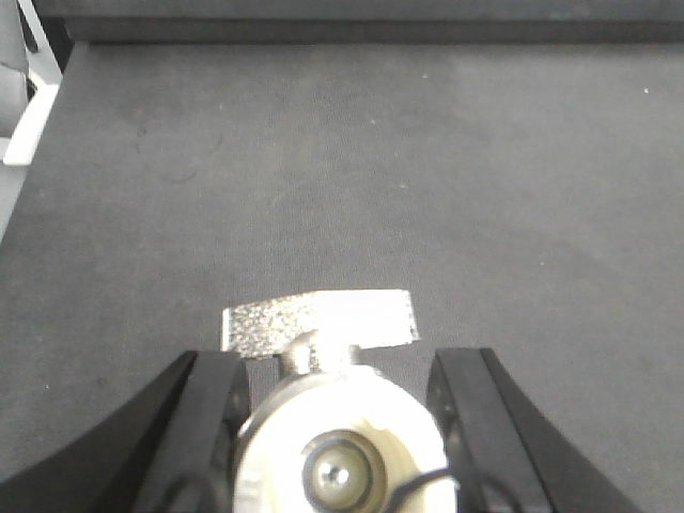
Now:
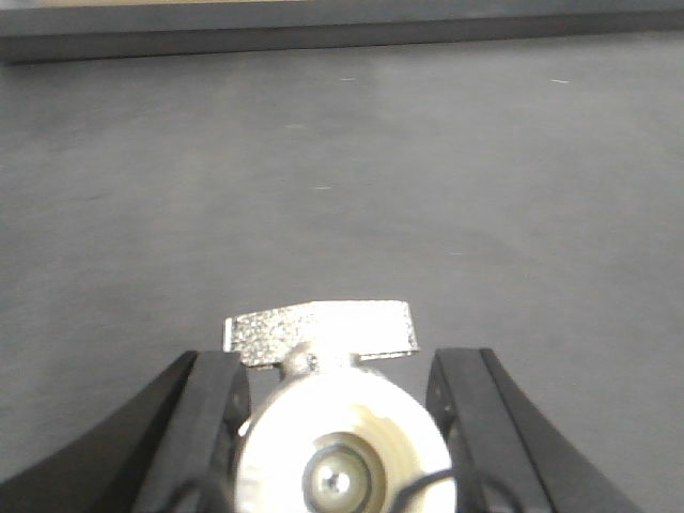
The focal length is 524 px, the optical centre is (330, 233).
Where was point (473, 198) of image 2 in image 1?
[556, 206]
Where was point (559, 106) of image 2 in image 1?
[647, 116]
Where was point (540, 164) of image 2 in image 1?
[627, 175]
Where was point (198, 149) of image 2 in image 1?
[276, 138]
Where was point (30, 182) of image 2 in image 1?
[115, 161]
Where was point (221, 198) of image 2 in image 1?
[299, 189]
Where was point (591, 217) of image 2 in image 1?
[681, 234]
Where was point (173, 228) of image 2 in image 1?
[252, 215]
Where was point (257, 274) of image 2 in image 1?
[333, 267]
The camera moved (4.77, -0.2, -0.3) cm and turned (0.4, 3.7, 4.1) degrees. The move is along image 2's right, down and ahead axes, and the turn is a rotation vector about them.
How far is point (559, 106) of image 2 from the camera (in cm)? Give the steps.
Same point in image 1: (647, 116)
Lens distortion: small
With the camera's turn undone = (647, 116) rotated by (-0.4, -3.7, -4.1) degrees = (593, 104)
Parallax in x = 593 − 559 = 34 px
Pixels from centre = 593 − 330 = 263 px
Depth = (focal length × move right − pixels from centre × move ahead) / parallax = (524 × 4.77 − 263 × (-0.3)) / 34 = (2499.48 − (-78.9)) / 34 = 2578.38 / 34 = 75.8 cm
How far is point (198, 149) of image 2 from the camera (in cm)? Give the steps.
Same point in image 1: (276, 138)
Lens distortion: small
With the camera's turn undone = (276, 138) rotated by (-0.4, -3.7, -4.1) degrees = (235, 146)
Parallax in x = 235 − 198 = 37 px
Pixels from centre = 235 − 330 = -95 px
Depth = (focal length × move right − pixels from centre × move ahead) / parallax = (524 × 4.77 − (-95) × (-0.3)) / 37 = (2499.48 − 28.5) / 37 = 2470.98 / 37 = 66.8 cm
